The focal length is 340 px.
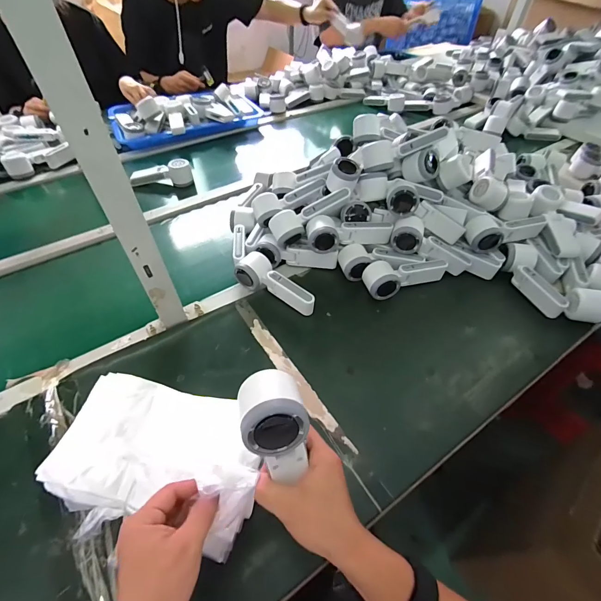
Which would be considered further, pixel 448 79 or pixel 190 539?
pixel 448 79

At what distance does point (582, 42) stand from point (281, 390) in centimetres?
166.3

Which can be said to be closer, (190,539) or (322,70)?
(190,539)

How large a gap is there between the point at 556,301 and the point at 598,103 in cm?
89.0

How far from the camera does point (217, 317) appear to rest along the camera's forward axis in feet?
1.969

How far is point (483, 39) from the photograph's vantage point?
1555 millimetres

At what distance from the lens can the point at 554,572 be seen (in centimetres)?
62.2

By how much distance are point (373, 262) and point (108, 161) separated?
444 mm

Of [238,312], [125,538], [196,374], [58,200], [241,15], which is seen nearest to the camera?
[125,538]

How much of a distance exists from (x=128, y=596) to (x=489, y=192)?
2.565 feet

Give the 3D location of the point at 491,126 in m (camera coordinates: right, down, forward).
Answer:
(0.606, -0.552, 1.065)

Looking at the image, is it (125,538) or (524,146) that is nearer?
(125,538)

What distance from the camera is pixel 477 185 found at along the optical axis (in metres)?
0.686

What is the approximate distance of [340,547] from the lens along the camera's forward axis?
0.982 feet

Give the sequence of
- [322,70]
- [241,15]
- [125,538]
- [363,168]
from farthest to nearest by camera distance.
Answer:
[241,15] > [322,70] > [363,168] > [125,538]

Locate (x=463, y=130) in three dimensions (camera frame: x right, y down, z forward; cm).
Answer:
(40.7, -42.6, 84.2)

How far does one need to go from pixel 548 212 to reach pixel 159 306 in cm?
77.0

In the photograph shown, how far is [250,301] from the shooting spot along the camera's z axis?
62.6cm

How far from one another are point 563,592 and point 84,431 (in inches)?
33.49

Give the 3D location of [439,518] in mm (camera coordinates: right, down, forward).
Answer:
(414, 647, 1000)

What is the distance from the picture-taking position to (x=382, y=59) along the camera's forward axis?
132.1 cm

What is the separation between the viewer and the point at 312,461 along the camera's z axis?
323 millimetres

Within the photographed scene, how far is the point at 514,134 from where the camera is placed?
1.085 meters
